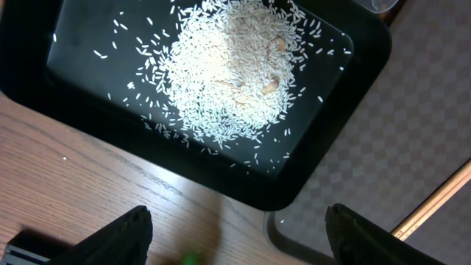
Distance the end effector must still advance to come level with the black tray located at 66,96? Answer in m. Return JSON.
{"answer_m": 0.145}

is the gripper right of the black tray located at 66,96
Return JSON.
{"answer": true}

